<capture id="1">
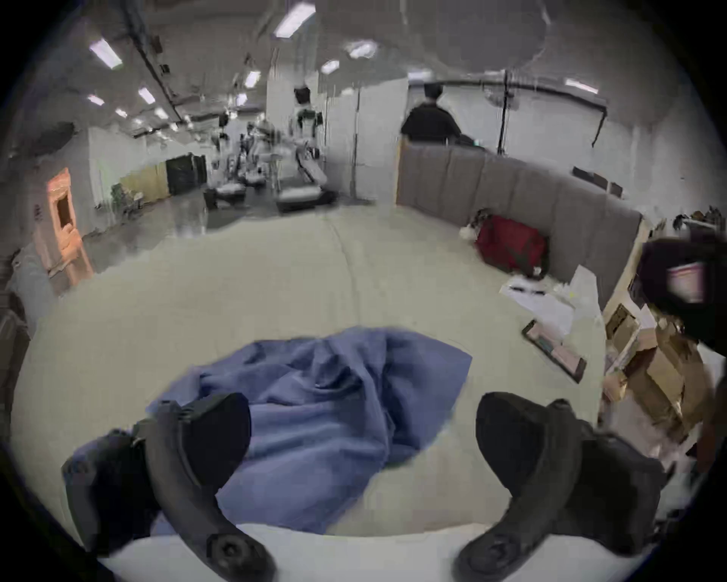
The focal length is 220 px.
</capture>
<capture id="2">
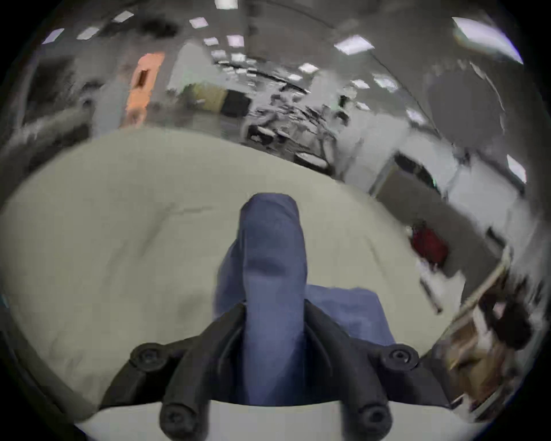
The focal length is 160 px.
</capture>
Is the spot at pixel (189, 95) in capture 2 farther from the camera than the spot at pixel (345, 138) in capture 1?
Yep.
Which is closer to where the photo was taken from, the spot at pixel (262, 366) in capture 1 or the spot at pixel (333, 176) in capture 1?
spot at pixel (262, 366) in capture 1
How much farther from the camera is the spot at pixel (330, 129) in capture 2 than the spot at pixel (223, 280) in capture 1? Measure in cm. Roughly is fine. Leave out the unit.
169
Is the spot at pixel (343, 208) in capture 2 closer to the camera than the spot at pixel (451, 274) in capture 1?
Nope.
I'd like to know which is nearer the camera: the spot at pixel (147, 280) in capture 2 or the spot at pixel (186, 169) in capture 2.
spot at pixel (147, 280) in capture 2
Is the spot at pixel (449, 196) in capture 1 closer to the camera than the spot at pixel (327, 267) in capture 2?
Nope.
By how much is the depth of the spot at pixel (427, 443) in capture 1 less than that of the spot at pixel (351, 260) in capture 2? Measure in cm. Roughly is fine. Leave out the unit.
20
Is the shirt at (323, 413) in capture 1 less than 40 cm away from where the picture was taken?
Yep.
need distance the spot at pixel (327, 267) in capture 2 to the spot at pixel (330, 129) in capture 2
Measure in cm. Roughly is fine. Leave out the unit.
243
